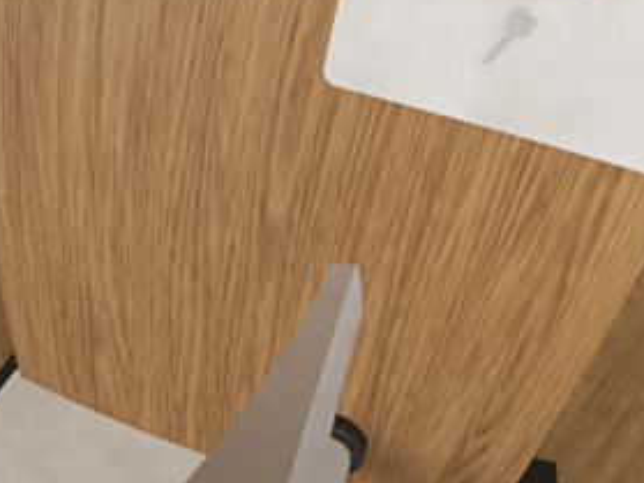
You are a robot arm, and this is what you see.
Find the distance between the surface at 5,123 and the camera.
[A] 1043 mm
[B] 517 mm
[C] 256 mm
B

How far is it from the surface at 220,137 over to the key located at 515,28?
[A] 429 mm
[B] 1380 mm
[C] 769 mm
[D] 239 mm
D

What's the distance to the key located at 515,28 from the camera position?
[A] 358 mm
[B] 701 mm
A

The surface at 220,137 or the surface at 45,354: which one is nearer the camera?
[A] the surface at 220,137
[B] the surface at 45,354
A

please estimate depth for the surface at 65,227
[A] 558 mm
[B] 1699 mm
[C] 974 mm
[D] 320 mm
A

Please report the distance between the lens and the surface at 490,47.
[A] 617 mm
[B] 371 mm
B

